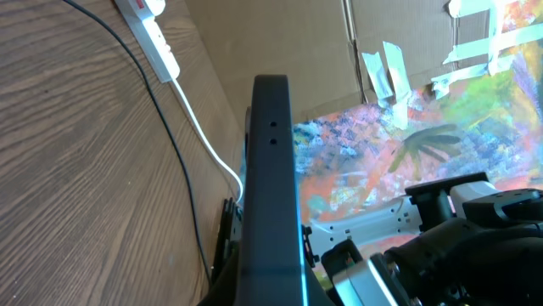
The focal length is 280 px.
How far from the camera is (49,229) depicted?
0.222 meters

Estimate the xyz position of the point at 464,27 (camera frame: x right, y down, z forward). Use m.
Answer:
(0.595, -0.389, 0.845)

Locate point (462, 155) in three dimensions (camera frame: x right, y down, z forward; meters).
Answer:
(0.770, 0.006, 1.105)

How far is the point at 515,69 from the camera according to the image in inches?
36.45

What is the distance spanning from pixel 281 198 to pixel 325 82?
2.939 feet

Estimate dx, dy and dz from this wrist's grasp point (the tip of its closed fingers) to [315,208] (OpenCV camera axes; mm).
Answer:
(191, 210, 1129)

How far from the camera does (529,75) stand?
0.939m

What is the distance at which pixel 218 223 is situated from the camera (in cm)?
55.7

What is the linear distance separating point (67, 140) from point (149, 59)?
245 mm

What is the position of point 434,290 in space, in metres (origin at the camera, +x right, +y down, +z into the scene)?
(0.120, 0.101, 0.202)

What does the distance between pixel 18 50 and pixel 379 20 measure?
2.817 feet

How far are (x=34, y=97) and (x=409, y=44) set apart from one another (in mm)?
943

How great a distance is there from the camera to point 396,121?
1.013m

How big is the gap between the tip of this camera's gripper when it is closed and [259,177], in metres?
0.031

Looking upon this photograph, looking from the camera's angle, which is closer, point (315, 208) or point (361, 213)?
point (361, 213)

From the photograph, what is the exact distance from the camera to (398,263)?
0.711ft

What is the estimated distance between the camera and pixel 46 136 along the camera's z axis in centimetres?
24.2

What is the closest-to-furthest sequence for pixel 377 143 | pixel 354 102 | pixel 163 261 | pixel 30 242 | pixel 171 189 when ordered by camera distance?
pixel 30 242
pixel 163 261
pixel 171 189
pixel 354 102
pixel 377 143

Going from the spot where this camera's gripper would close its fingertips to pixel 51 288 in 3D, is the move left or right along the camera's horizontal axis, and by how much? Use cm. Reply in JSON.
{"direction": "left", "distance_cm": 16.9}

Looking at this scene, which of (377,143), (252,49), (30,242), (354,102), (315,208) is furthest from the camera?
(315,208)

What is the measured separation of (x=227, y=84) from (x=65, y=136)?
68.3cm

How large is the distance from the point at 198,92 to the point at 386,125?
702mm

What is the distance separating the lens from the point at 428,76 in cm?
92.3

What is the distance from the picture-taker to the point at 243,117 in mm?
969

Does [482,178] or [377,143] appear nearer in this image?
[482,178]

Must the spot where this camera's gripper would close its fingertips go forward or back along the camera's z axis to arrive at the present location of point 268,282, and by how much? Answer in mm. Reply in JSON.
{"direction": "back", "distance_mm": 33}

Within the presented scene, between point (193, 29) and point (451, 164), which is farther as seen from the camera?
point (451, 164)
